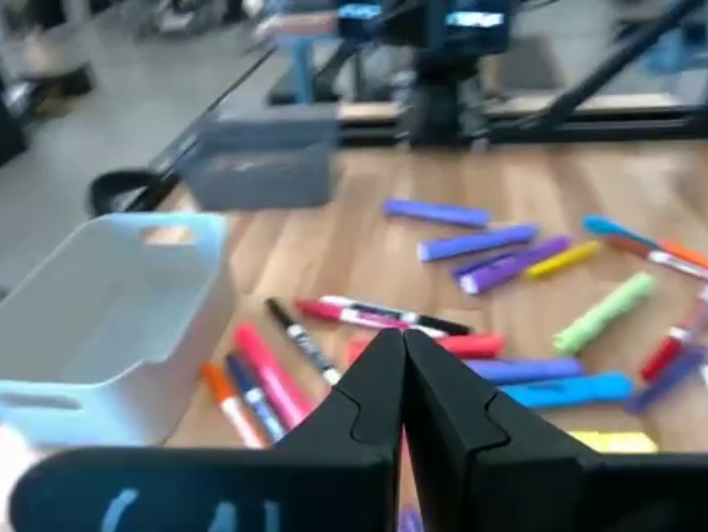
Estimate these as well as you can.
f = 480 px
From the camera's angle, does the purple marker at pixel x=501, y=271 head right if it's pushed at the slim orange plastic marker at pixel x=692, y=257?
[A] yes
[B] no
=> [A] yes
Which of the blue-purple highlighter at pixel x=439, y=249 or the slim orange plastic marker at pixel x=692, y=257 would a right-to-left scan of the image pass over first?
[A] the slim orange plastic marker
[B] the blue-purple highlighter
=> [A] the slim orange plastic marker
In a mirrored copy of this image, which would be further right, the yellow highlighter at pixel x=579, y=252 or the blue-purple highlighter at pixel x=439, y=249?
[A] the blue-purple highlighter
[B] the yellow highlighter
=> [A] the blue-purple highlighter
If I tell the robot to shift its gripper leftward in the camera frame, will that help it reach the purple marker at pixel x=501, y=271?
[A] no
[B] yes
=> [A] no
